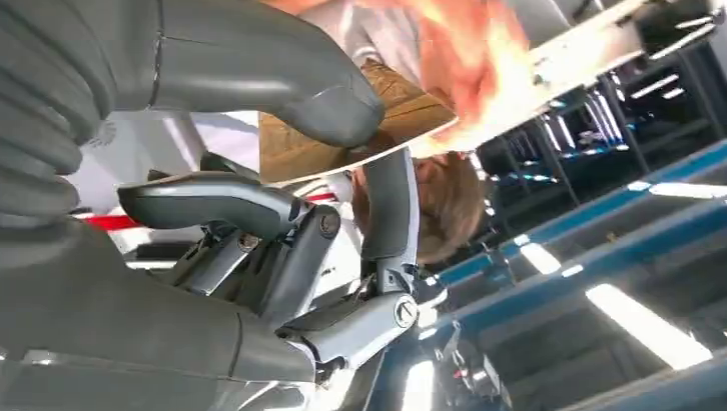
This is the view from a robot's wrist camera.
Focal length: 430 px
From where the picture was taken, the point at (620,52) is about 2.50 meters away.
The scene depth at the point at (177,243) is 1.31 meters.
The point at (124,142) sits 1.36 meters from the camera.
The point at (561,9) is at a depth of 2.27 meters.
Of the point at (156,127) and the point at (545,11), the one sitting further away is the point at (545,11).
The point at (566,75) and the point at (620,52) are 0.31 meters apart.
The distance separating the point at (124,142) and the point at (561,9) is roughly 2.16 meters.
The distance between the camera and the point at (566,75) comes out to 2.61 meters.
